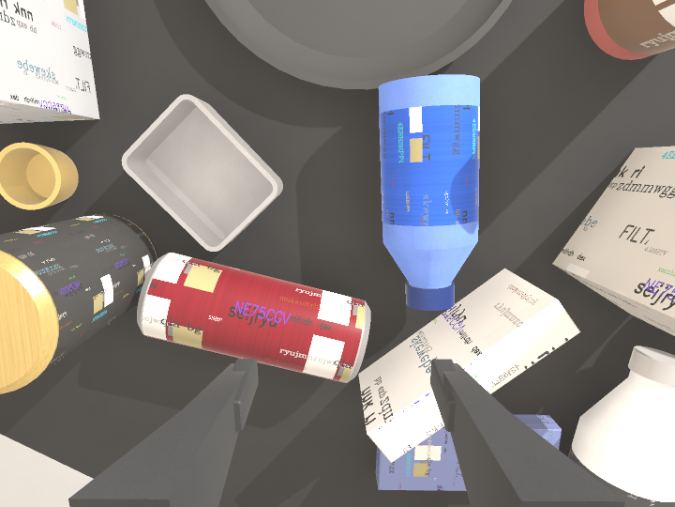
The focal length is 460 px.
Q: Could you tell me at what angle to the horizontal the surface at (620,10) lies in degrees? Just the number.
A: 90
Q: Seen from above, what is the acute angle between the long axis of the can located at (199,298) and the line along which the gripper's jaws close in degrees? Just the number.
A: 15
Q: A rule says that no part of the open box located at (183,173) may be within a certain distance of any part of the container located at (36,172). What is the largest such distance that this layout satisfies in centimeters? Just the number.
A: 4.0
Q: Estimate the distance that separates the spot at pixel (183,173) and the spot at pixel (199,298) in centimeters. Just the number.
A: 8.6
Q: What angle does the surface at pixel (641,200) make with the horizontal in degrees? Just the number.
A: 90
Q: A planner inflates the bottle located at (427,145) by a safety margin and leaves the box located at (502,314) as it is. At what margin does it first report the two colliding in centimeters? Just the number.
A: 1.3
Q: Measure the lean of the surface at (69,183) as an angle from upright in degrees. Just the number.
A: 7
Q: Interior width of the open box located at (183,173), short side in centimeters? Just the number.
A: 5.3
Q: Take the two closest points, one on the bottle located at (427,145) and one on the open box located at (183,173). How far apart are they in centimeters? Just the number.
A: 6.1
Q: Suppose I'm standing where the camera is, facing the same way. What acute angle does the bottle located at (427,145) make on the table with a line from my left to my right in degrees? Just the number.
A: 87
